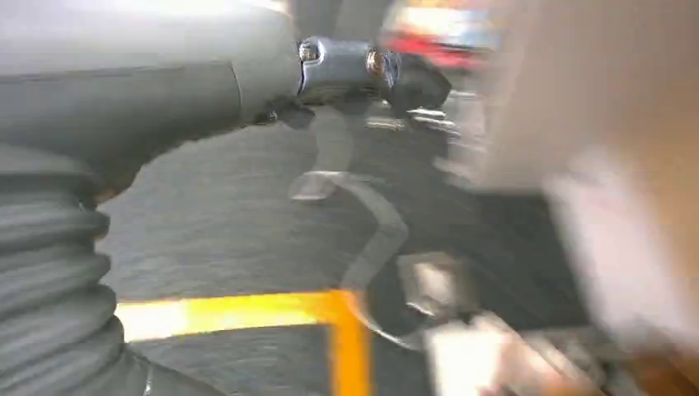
Query: How far away from the viewer does pixel [125, 301] sit? Answer in mm.
Result: 774
Query: From this vantage point, how far off is pixel [116, 257]? Answer in mm.
Result: 813
Query: Work out how far pixel [116, 257] is from pixel [125, 301]. Answer in mm.
Result: 109
